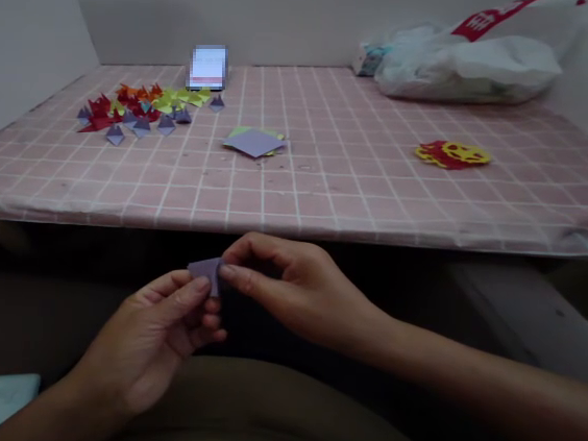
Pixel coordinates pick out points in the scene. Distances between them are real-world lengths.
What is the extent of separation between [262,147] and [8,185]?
35.5cm

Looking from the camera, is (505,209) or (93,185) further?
(505,209)

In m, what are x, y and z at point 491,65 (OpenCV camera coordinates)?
(0.296, -0.318, 0.552)

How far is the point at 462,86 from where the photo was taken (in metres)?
0.635

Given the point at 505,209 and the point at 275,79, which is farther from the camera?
the point at 275,79

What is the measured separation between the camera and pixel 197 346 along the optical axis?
27.0 cm

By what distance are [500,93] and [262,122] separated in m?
0.427

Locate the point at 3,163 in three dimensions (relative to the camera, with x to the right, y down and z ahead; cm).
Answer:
(-41.1, -10.2, 36.8)

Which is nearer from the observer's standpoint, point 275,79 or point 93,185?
point 93,185

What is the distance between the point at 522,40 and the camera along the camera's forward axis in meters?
0.592

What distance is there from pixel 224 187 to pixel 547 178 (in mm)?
416

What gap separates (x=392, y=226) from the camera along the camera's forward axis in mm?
396

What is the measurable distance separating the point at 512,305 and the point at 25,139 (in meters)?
0.679

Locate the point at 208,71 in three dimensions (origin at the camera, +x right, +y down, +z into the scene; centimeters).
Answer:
(-16.8, -40.7, 60.5)

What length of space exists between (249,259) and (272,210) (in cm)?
14.2

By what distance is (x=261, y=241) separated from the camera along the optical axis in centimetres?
24.3

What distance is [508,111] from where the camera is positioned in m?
0.649

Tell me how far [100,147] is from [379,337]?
0.449 meters

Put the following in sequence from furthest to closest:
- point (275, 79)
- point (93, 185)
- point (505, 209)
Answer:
1. point (275, 79)
2. point (505, 209)
3. point (93, 185)

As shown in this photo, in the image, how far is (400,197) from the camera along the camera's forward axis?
17.18 inches

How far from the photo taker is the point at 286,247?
0.239m

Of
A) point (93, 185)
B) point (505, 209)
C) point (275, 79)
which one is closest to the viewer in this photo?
point (93, 185)

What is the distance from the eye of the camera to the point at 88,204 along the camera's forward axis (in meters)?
0.343
